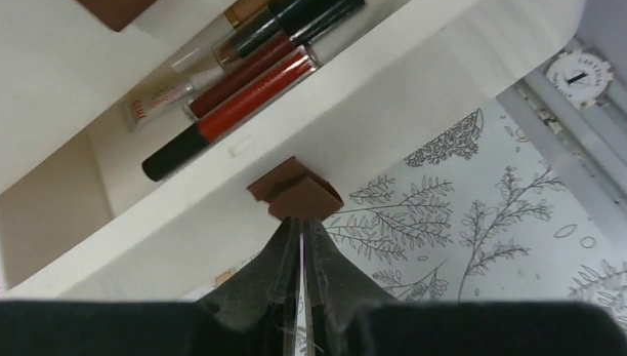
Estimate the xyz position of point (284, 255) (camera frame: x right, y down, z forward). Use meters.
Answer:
(-0.007, 0.018, 0.105)

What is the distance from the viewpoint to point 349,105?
13.9 cm

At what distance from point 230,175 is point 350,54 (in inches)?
2.12

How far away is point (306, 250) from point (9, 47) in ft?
0.352

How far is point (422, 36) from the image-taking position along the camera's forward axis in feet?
0.424

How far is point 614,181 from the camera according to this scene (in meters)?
0.253

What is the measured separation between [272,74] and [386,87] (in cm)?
8.5

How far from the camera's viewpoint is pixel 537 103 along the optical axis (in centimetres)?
27.8

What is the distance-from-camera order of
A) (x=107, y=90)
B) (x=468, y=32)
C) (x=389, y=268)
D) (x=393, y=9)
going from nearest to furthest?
1. (x=468, y=32)
2. (x=107, y=90)
3. (x=393, y=9)
4. (x=389, y=268)

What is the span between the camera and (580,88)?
286 mm

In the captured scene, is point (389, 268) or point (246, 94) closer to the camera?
point (246, 94)

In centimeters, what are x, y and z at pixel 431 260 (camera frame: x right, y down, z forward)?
(6.8, 4.7, 25.7)

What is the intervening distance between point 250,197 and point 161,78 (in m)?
0.113

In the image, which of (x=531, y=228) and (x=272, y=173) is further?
(x=531, y=228)

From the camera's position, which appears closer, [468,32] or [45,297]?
[468,32]

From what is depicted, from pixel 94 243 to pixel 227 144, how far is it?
0.204 feet

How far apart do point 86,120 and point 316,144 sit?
91mm

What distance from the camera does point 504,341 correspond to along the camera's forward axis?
0.105 feet

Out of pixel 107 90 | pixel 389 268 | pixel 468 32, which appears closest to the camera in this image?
pixel 468 32

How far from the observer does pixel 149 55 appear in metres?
0.155

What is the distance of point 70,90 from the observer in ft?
0.499

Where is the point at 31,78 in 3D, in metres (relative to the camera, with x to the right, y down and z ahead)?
(-0.092, -0.032, 0.141)

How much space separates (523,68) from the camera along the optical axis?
0.572ft
